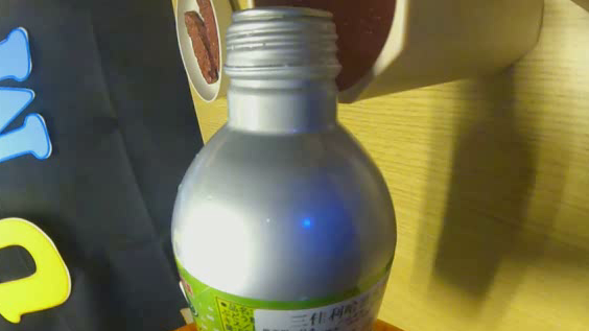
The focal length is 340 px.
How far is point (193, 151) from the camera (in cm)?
74.3
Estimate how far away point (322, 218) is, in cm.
7.5
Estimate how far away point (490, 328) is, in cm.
21.1
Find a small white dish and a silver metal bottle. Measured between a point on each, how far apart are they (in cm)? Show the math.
Small white dish: pixel (209, 90), depth ≈ 48.6 cm
Silver metal bottle: pixel (283, 231), depth ≈ 7.3 cm
Offset across the image ≈ 21.5 cm
Depth offset = 48.6 - 7.3 = 41.3 cm
Distance = √(offset across the image² + depth offset²) = √(21.5² + 41.3²) = 46.6 cm
